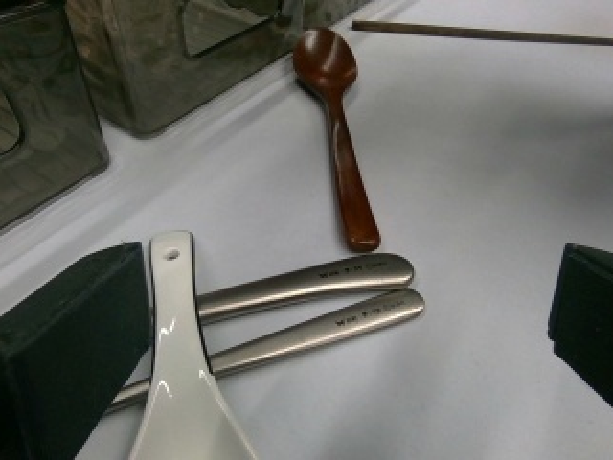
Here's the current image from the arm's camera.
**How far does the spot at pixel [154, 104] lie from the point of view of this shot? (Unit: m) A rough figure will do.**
0.21

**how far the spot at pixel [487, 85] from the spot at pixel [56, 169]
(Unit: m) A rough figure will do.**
0.28

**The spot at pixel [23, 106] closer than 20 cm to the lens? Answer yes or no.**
yes

